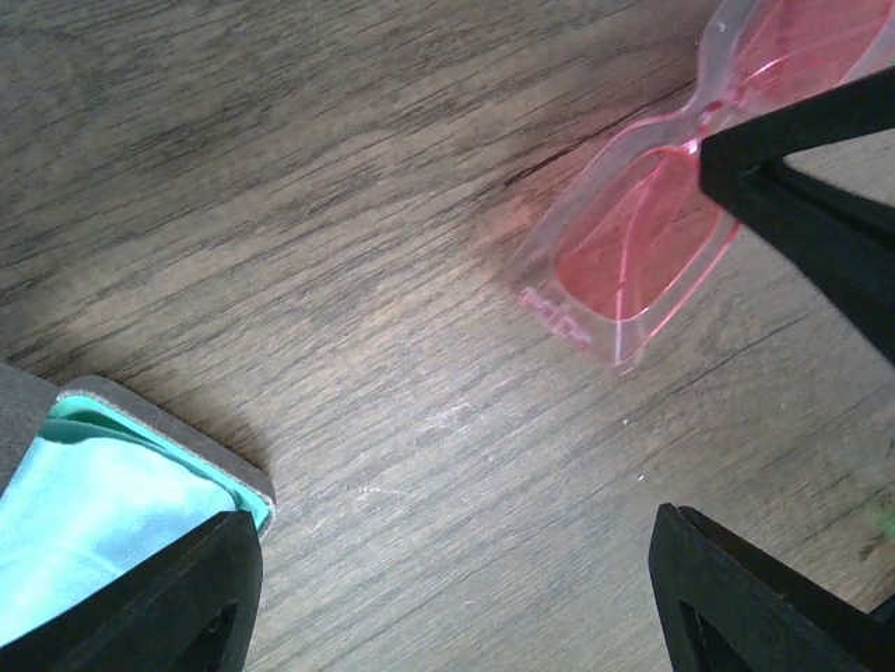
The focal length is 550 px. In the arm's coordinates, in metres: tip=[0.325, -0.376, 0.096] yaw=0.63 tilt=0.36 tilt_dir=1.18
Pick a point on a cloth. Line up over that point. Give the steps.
Cloth: at (94, 503)
Spot straight below the gripper: (372, 387)
Gap right in the picture ≈ -0.082 m
Gap up in the picture ≈ -0.024 m
Picture right, in the arm's axes = (cos(yaw), sin(yaw)) = (cos(0.63), sin(0.63)) = (0.808, 0.589)
Picture up, in the arm's axes = (-sin(yaw), cos(yaw)) = (-0.589, 0.808)
Move = gap right × picture right + gap up × picture up = -0.082 × (0.808, 0.589) + (-0.024) × (-0.589, 0.808) = (-0.052, -0.068) m
New position = tip + move = (0.325, -0.376) + (-0.052, -0.068) = (0.273, -0.444) m
Distance to move = √((-0.052)² + (-0.068)²) = 0.086 m
Lined up to begin with (within 0.02 m)? 0.086 ≥ 0.02, so no
